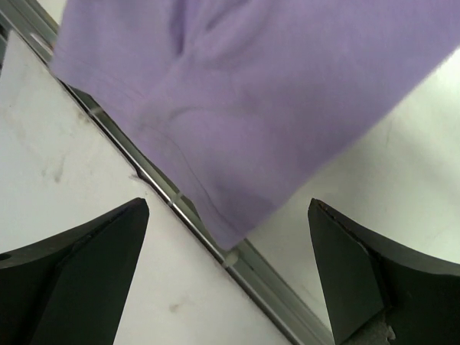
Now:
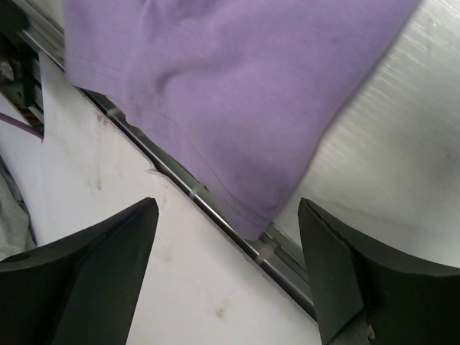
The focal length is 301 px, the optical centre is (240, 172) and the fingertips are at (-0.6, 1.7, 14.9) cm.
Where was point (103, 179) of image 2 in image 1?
[66, 173]
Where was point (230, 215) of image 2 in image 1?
[212, 227]
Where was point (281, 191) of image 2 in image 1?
[262, 216]
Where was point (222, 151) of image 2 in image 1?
[217, 176]
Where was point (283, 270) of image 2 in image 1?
[246, 276]
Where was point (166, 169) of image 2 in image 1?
[146, 176]
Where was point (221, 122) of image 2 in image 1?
[222, 154]
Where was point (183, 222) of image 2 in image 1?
[156, 225]
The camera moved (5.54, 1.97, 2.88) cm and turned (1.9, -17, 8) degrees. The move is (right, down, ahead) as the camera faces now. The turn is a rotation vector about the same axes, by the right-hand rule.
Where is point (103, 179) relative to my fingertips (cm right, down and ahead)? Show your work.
Match in image 1: (66, 173)
Lens distortion: small
With the camera's turn undone = (66, 173) rotated by (-1.9, 17, -8) degrees = (172, 198)
Parallax in x = 172 - 103 = 69 px
Pixels from centre = 172 - 240 = -68 px
Depth = (focal length * move right - pixels from centre * move ahead) / parallax = (301 * 5.54 - (-68) * 2.88) / 69 = (1667.54 - (-195.84)) / 69 = 1863.38 / 69 = 27.0 cm
Right of the camera = (x - centre x) * depth / focal length = (103 - 240) * 27.0 / 301 = -12.3 cm
Down from the camera = (y - centre y) * depth / focal length = (179 - 172) * 27.0 / 301 = 0.6 cm
From the fingertips = (right, down, depth) - fingertips = (-12.3, 0.6, 27.0) - (-0.6, 1.7, 14.9) = (-11.7, -1.1, 12.1) cm
Between the fingers? no
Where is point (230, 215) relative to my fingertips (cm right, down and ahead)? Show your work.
Match in image 1: (212, 227)
Lens distortion: small
With the camera's turn undone = (212, 227) rotated by (-1.9, 17, -8) degrees = (311, 236)
Parallax in x = 311 - 230 = 81 px
Pixels from centre = 311 - 240 = 71 px
Depth = (focal length * move right - pixels from centre * move ahead) / parallax = (301 * 5.54 - 71 * 2.88) / 81 = (1667.54 - 204.48) / 81 = 1463.06 / 81 = 18.1 cm
Right of the camera = (x - centre x) * depth / focal length = (230 - 240) * 18.1 / 301 = -0.6 cm
Down from the camera = (y - centre y) * depth / focal length = (215 - 172) * 18.1 / 301 = 2.6 cm
From the fingertips = (right, down, depth) - fingertips = (-0.6, 2.6, 18.1) - (-0.6, 1.7, 14.9) = (0.0, 0.9, 3.2) cm
Between the fingers? no
